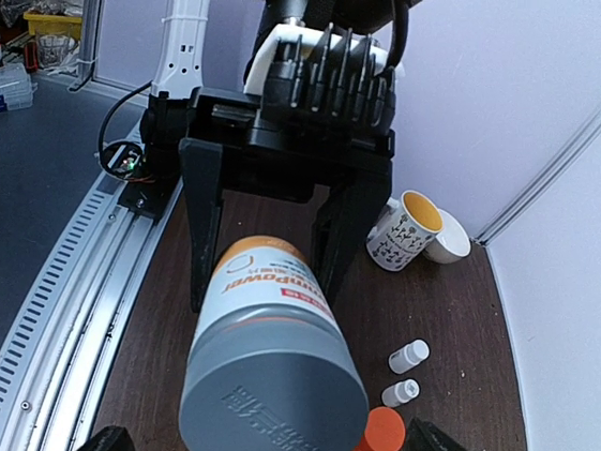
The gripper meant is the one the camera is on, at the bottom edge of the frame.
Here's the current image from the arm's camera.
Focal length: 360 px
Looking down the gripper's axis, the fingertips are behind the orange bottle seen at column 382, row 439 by 15.0 cm.
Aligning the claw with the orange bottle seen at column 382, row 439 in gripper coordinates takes 11.4 cm to the right and 20.3 cm down.
